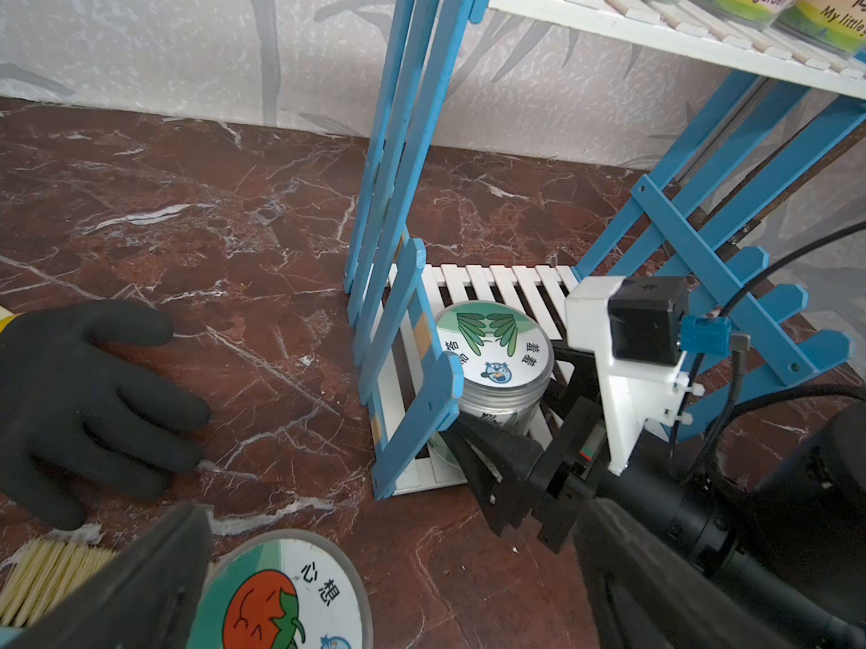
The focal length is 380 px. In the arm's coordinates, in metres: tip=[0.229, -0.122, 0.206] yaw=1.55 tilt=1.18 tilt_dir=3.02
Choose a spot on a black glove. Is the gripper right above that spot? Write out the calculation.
Black glove: at (31, 398)
Spot straight below the gripper: (333, 582)
Gap right in the image: about -0.199 m
Gap up in the image: about 0.095 m
Image right, in the arm's axes = (cos(yaw), sin(yaw)) = (cos(1.55), sin(1.55)) = (0.021, 1.000)
Image up, in the arm's axes = (-sin(yaw), cos(yaw)) = (-1.000, 0.021)
Move = gap right * image right + gap up * image up = -0.199 * (0.021, 1.000) + 0.095 * (-1.000, 0.021) = (-0.099, -0.197) m
Target = tip + move = (0.229, -0.122) + (-0.099, -0.197) = (0.130, -0.319) m
Length of the move = sqrt((-0.099)^2 + (-0.197)^2) = 0.220 m
Lined up (within 0.02 m)? 0.220 >= 0.02, so no
